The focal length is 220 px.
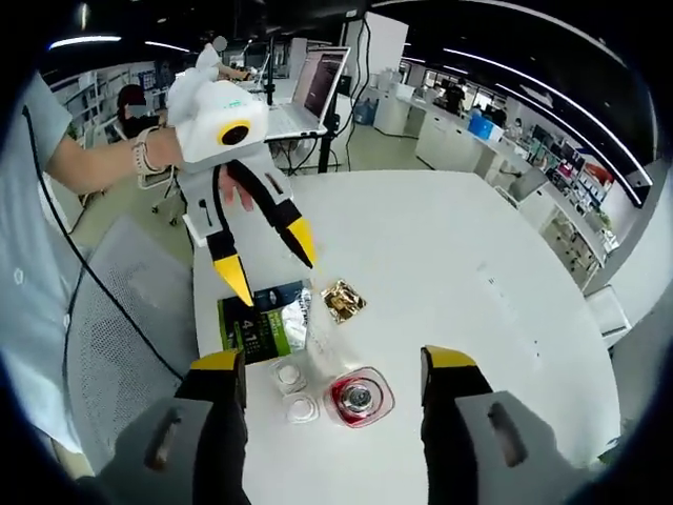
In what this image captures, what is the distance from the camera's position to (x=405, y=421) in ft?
0.740

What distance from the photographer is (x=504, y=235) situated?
568 millimetres

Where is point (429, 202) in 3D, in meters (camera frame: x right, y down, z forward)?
(0.280, -0.147, 0.599)

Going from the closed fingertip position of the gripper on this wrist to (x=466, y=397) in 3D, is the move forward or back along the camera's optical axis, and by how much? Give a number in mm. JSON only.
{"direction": "back", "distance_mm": 68}

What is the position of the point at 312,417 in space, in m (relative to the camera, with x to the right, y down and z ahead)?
(-0.017, 0.131, 0.140)

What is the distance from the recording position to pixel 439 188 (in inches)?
26.62

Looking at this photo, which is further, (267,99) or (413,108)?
(413,108)

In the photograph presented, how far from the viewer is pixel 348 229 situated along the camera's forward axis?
46.5 cm

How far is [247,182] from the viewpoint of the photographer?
19.7 centimetres

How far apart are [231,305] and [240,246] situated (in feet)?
0.415

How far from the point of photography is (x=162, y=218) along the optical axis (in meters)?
1.491

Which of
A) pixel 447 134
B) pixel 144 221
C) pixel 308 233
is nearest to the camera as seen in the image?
pixel 308 233

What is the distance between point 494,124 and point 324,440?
312.2cm

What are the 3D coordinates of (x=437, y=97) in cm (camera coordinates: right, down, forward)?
(209.1, -312.8, 329.9)

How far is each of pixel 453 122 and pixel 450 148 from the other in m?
0.354

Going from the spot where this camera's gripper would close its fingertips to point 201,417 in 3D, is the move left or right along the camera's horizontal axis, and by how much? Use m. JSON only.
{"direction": "left", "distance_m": 0.055}

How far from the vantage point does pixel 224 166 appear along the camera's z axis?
7.24 inches

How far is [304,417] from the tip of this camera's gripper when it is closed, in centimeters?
8.4

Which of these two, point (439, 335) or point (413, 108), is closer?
point (439, 335)

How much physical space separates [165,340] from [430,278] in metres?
0.467

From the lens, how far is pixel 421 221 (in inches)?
20.72

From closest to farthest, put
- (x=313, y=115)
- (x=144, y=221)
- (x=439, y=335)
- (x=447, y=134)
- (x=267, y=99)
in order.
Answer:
(x=439, y=335)
(x=313, y=115)
(x=267, y=99)
(x=144, y=221)
(x=447, y=134)

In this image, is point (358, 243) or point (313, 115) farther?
point (313, 115)

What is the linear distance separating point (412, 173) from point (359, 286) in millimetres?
542

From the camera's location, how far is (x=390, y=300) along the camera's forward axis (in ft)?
1.187

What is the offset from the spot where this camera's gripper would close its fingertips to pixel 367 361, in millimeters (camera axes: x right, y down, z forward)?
(36, 99, 158)

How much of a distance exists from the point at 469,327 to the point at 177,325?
493 millimetres
